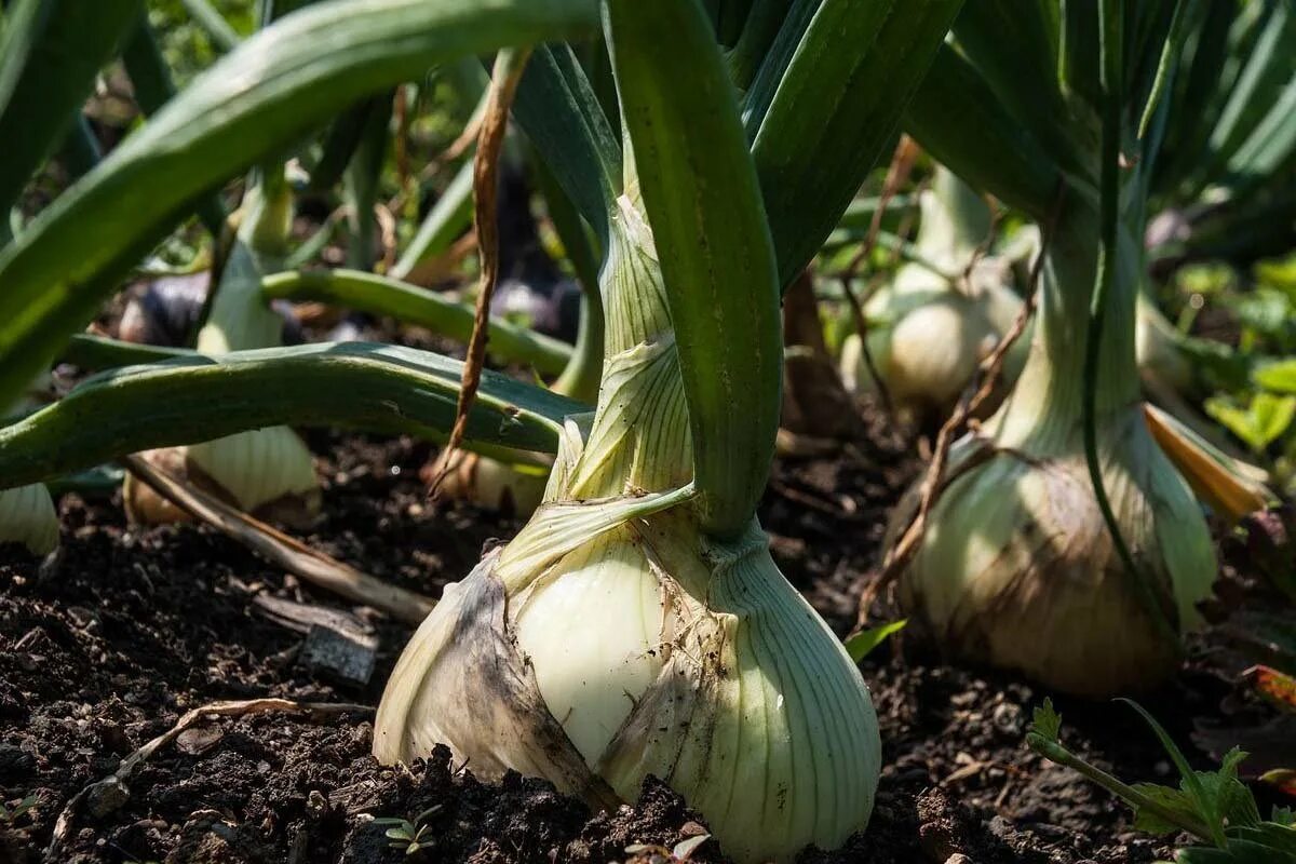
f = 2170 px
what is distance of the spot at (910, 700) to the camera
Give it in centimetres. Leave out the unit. 62.7
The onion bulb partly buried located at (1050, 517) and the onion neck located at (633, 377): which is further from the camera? onion bulb partly buried
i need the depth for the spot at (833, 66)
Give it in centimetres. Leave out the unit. 45.9
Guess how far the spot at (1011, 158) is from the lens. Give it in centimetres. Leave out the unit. 59.7
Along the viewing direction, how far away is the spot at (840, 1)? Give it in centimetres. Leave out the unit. 45.6
